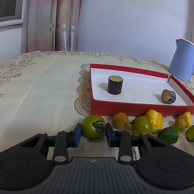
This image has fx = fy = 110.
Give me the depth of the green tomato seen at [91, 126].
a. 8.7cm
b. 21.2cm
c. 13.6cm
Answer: c
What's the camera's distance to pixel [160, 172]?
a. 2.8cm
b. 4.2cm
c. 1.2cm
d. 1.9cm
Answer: b
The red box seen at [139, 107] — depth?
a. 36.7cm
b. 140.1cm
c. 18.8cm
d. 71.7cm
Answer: c
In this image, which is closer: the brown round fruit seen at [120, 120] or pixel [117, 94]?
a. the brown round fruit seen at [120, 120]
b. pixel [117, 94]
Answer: a
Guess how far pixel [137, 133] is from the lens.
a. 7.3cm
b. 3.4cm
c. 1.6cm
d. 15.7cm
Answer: d
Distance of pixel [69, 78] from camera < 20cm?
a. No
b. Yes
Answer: a
